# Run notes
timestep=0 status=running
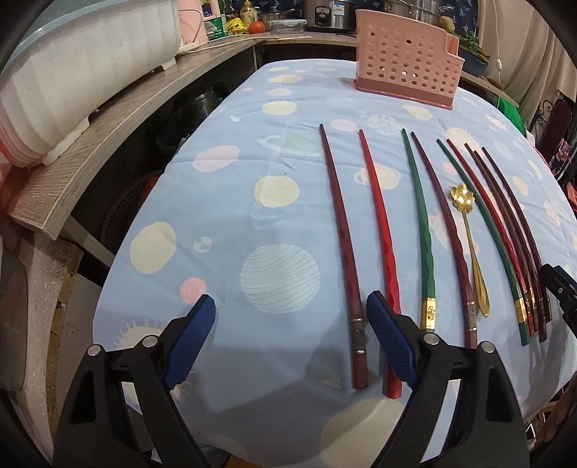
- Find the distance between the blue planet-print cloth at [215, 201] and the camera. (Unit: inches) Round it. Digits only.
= 7
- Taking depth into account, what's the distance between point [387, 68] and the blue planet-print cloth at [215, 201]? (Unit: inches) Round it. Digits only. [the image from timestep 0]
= 13
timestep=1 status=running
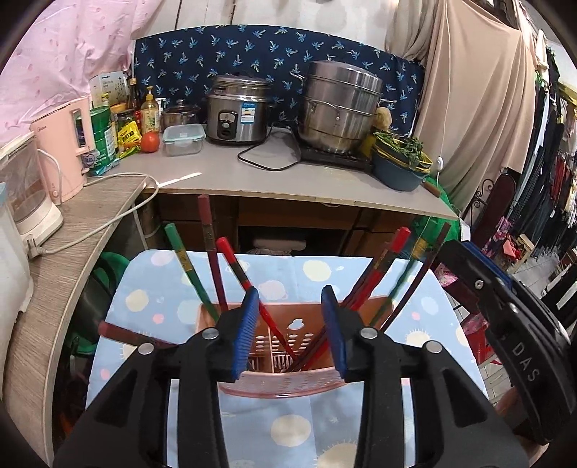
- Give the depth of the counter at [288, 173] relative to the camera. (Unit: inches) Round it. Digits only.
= 26
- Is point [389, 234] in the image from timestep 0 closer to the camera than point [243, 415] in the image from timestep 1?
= yes
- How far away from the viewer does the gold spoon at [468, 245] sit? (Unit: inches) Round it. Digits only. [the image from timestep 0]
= 5
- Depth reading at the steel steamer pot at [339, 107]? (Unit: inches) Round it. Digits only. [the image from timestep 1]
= 24
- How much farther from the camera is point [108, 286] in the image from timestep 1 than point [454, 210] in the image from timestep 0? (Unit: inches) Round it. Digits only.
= 12
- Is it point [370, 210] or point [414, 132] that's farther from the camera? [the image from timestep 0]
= point [414, 132]
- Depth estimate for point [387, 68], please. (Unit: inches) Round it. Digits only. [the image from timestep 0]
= 10
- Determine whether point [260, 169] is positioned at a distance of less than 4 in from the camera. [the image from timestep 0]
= no
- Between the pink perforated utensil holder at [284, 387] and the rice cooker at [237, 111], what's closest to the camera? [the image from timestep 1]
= pink perforated utensil holder
